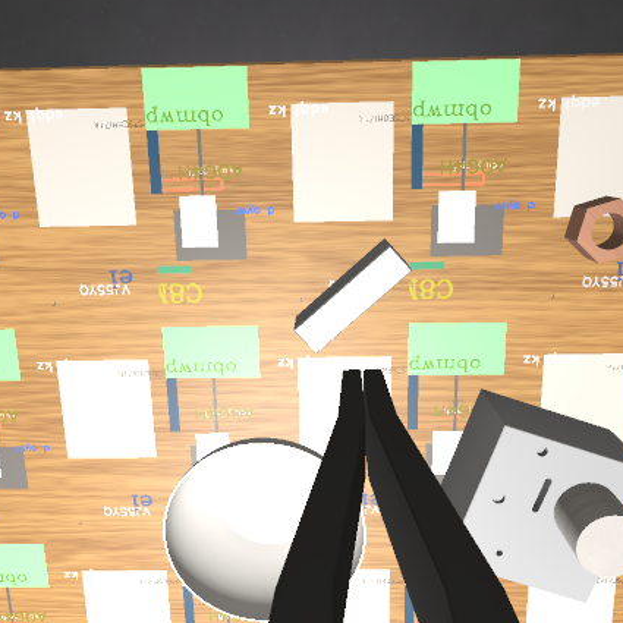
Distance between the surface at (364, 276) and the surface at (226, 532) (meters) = 0.236
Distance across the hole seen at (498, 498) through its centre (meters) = 0.008
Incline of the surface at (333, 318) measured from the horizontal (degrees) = 0
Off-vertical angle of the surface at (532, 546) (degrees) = 90
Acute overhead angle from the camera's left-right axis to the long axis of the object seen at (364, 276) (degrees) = 43
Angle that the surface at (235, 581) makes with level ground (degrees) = 52
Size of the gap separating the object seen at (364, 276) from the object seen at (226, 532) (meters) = 0.066
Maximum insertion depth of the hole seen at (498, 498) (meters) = 0.003
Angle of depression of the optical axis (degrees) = 74
